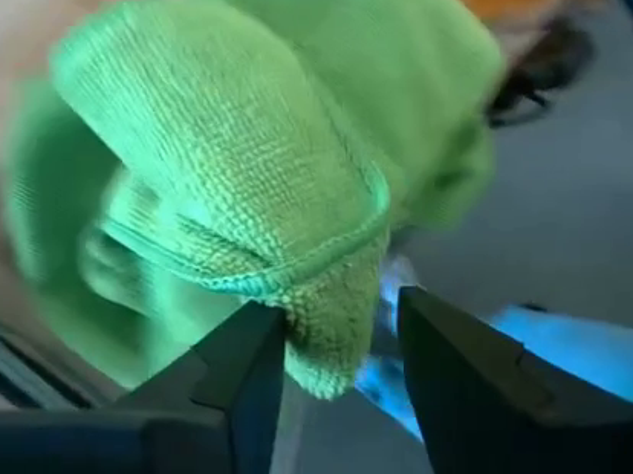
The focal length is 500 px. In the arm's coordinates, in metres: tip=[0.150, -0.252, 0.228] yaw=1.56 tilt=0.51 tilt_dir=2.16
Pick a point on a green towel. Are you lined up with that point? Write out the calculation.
Green towel: at (179, 136)
Spot straight below the gripper: (161, 227)
Gap right in the picture ≈ -0.032 m (measured in the arm's xy plane; from this camera angle, the point appears right of the landing spot)
Gap up in the picture ≈ 0.038 m
Picture right, in the arm's axes = (cos(yaw), sin(yaw)) = (cos(1.56), sin(1.56)) = (0.011, 1.000)
Picture up, in the arm's axes = (-sin(yaw), cos(yaw)) = (-1.000, 0.011)
Move = gap right × picture right + gap up × picture up = -0.032 × (0.011, 1.000) + 0.038 × (-1.000, 0.011) = (-0.038, -0.032) m
Target = tip + move = (0.150, -0.252) + (-0.038, -0.032) = (0.112, -0.284) m
Length of the move = √((-0.038)² + (-0.032)²) = 0.050 m
Lined up (within 0.02 m)? 0.050 ≥ 0.02, so no
